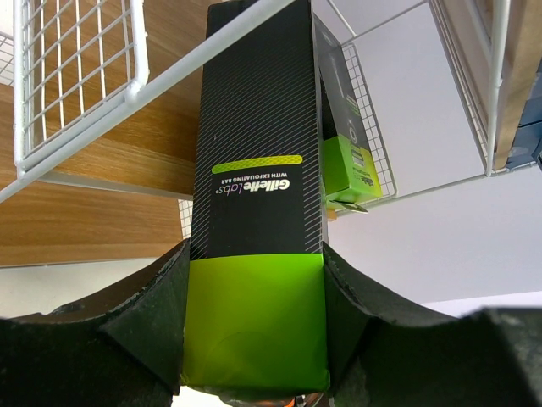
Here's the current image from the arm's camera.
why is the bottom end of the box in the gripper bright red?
it isn't red, that end of the box is bright green.

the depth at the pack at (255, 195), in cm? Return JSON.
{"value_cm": 13.1}

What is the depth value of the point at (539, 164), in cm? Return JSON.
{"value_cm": 25.5}

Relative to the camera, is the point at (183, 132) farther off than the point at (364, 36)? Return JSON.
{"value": false}

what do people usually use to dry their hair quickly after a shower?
a hair dryer

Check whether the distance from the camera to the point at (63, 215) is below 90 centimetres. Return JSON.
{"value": true}

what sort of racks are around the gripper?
white wire shelves or baskets

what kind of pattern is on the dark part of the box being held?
it has thin diagonal stripes.

